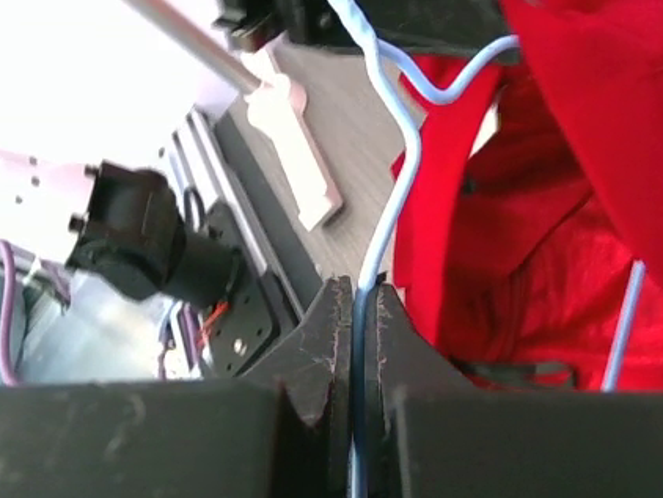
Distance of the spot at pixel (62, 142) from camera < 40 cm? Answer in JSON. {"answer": false}
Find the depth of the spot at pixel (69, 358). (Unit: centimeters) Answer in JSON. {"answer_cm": 75.6}
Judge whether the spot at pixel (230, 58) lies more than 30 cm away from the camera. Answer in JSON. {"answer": true}
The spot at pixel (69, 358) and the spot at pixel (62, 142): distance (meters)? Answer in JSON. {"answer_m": 0.259}
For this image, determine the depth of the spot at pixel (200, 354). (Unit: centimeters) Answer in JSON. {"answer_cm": 55.5}
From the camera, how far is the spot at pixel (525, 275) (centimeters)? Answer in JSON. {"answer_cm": 32.8}
